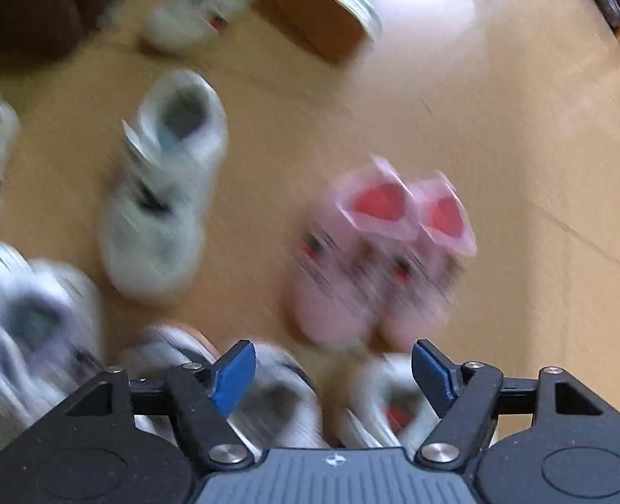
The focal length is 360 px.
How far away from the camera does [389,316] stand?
0.888 feet

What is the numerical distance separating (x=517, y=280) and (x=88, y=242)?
41.3 cm

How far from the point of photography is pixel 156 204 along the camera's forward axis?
0.702 feet

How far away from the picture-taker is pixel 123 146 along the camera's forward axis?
0.839 ft

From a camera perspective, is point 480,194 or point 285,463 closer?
point 285,463

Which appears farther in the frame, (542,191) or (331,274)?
(542,191)

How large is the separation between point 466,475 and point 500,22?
0.69 metres

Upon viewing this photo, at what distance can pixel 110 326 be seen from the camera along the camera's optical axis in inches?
8.96

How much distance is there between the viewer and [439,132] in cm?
35.7

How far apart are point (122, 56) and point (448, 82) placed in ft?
1.19

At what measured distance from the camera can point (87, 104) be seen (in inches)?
9.91

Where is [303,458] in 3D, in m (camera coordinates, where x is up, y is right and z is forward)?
(-0.039, -0.002, 0.061)

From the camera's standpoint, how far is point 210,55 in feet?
0.98

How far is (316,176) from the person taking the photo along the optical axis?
30.1 centimetres

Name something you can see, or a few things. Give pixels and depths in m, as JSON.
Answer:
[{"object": "small white shoe", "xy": [197, 1], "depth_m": 0.266}, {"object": "white sneaker", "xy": [163, 199], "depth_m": 0.213}]

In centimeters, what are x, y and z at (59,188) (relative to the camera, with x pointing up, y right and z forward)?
(5.1, -20.0, 23.3)

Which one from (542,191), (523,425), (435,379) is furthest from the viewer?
(542,191)

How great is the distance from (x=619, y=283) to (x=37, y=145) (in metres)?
0.78
